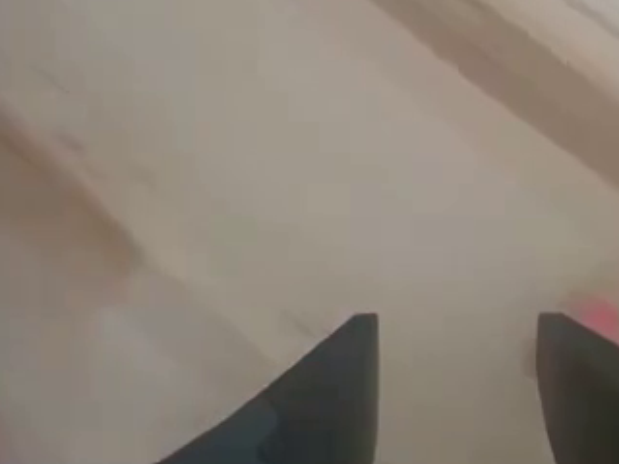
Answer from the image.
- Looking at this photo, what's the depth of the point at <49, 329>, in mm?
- Roughly 191 millimeters
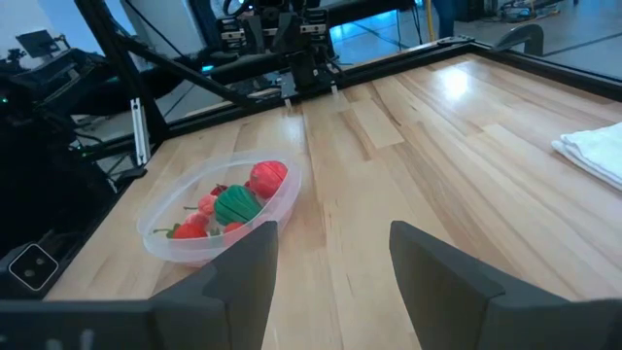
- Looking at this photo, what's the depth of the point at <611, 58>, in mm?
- Roughly 2314 millimeters
